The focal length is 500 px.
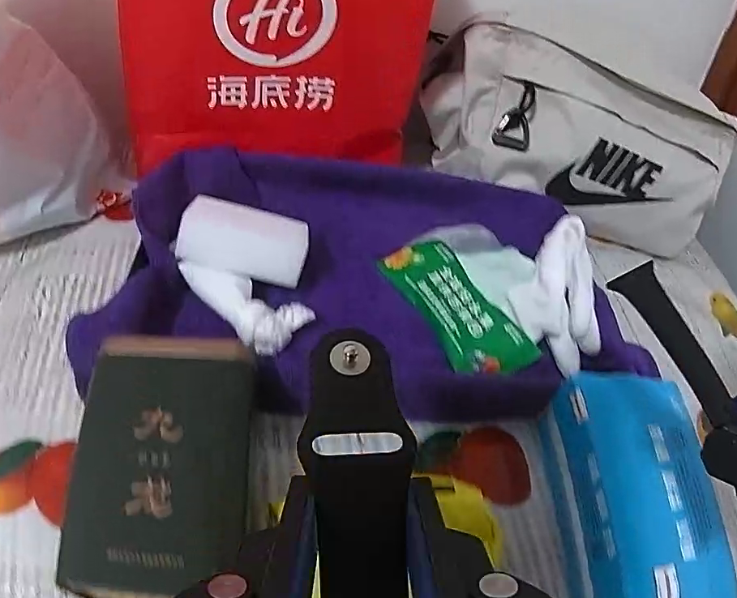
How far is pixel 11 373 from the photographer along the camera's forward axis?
0.839 feet

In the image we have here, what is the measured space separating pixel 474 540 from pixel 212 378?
0.15 m

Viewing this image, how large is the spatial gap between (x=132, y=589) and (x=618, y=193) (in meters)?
0.48

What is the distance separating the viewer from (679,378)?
1.167 feet

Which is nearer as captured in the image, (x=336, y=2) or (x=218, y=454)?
(x=218, y=454)

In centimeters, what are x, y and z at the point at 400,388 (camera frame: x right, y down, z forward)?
(1.8, 4.8, 26.7)

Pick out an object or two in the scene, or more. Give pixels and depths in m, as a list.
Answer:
- purple towel (367, 255): 0.375 m
- white sponge block (242, 240): 0.303 m
- beige Nike pouch (586, 134): 0.401 m
- red paper bag (279, 14): 0.309 m
- dark green box (160, 466): 0.180 m
- pin stud (350, 356): 0.127 m

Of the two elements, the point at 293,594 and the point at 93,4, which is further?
the point at 93,4

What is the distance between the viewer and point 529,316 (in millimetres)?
316

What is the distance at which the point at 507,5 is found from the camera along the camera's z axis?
0.46 m

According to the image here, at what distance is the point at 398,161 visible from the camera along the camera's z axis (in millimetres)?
424

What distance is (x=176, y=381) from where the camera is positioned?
0.21 m

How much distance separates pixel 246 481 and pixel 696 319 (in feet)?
1.47

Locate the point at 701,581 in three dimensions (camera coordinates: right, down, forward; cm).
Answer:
(17.3, 13.6, 18.1)

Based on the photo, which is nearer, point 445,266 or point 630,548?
point 630,548

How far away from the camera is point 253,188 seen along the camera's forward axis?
0.40m

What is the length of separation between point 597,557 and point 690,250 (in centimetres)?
45.8

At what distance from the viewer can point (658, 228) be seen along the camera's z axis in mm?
451
